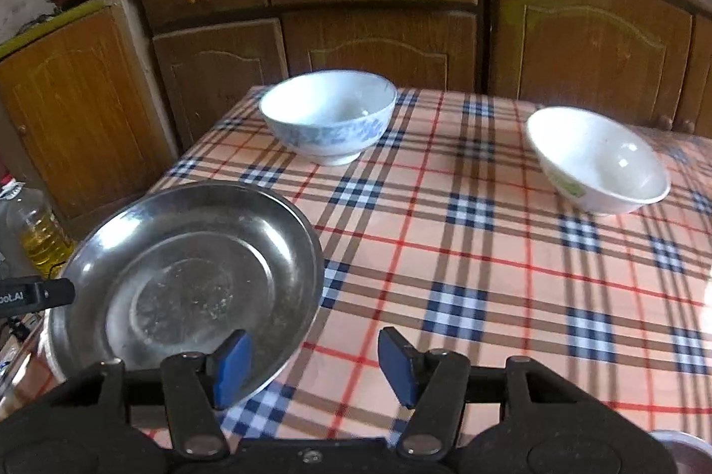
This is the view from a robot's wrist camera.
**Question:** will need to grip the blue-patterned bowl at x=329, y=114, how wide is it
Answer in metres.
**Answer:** Best guess: 0.114 metres.

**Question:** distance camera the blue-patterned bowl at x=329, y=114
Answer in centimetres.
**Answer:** Somewhere near 38.5 centimetres.

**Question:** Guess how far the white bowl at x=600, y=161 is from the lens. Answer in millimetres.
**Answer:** I'd say 292 millimetres.

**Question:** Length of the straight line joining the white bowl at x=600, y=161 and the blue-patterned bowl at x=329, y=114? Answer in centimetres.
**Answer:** Estimated: 29.6 centimetres.

